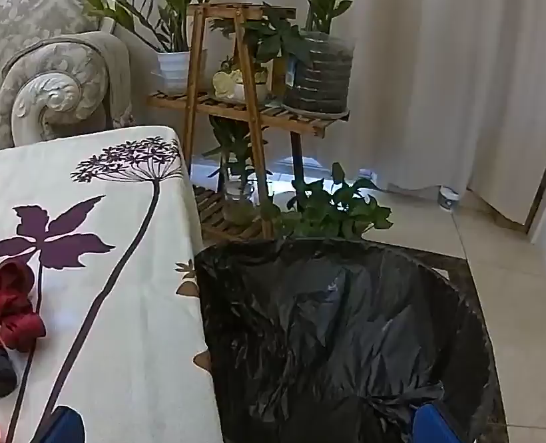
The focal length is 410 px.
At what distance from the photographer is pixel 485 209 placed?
1.695 m

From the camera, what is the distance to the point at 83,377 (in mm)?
178

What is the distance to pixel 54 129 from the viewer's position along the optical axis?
97.4 centimetres

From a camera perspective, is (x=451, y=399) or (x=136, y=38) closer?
(x=451, y=399)

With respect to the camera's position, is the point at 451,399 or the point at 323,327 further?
the point at 323,327

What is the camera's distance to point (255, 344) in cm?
37.4

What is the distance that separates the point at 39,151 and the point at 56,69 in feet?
1.935

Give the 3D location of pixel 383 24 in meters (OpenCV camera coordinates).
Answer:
(0.422, -0.767, 1.393)

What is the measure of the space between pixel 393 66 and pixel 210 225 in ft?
3.059

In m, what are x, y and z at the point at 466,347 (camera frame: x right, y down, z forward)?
(0.178, 0.107, 0.329)

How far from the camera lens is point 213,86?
3.599 feet

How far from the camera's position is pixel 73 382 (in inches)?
6.90

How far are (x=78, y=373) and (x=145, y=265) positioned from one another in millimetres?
93

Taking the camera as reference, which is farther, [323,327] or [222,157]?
[222,157]

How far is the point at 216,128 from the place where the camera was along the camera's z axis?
114.6 centimetres

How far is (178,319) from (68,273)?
0.292 ft

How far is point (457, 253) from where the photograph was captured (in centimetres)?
142.5

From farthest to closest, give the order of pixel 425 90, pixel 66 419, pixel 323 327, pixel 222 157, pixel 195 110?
1. pixel 425 90
2. pixel 222 157
3. pixel 195 110
4. pixel 323 327
5. pixel 66 419

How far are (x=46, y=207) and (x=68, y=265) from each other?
10.9 centimetres

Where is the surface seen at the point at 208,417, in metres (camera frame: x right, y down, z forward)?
(-0.029, 0.089, 0.169)

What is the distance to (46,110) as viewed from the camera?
0.911 m

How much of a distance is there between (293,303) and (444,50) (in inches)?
54.74

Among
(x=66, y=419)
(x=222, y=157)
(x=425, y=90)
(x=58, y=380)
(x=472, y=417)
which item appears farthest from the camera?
(x=425, y=90)
